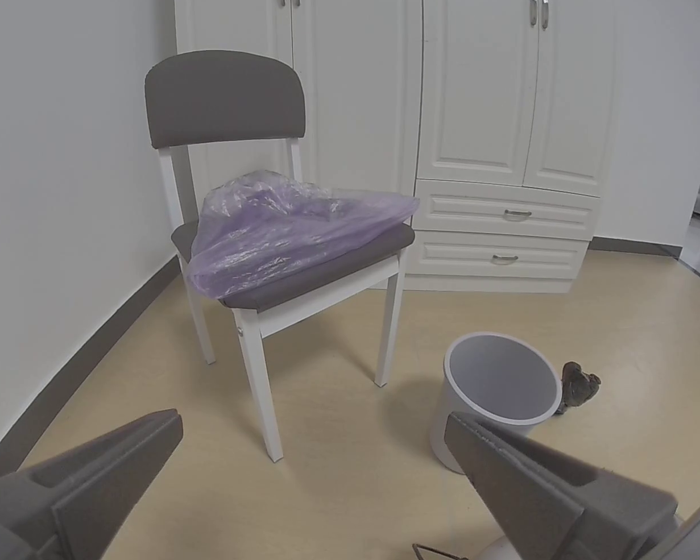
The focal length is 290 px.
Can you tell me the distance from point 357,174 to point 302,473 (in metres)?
0.869

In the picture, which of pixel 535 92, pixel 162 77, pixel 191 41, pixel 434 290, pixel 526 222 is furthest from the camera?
pixel 434 290

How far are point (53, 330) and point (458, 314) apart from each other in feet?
4.261

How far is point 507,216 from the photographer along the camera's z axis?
101.8 centimetres

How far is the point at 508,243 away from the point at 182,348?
47.95 inches

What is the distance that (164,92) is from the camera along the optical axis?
0.441 metres

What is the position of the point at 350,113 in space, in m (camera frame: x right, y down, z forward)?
(0.010, -0.523, 0.851)

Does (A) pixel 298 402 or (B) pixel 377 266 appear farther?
(A) pixel 298 402

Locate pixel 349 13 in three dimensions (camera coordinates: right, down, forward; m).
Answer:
(0.024, -0.793, 0.689)

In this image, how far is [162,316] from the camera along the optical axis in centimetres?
95.8

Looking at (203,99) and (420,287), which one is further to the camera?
(420,287)

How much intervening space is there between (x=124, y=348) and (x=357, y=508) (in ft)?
2.777

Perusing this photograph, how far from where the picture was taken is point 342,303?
1.109 m

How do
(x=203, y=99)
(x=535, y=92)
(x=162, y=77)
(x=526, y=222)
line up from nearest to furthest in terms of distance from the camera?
1. (x=162, y=77)
2. (x=203, y=99)
3. (x=535, y=92)
4. (x=526, y=222)

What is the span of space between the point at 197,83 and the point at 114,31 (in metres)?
0.637

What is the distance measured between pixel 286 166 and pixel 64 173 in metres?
0.692

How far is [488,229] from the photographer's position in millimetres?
1045

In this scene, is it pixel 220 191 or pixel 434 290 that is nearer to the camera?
pixel 220 191

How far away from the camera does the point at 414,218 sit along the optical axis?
1.027m

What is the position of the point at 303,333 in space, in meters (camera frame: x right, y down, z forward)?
(-0.149, 0.175, 0.946)

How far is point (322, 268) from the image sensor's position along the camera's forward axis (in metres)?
0.408

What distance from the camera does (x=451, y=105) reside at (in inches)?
32.92

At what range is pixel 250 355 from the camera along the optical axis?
15.92 inches
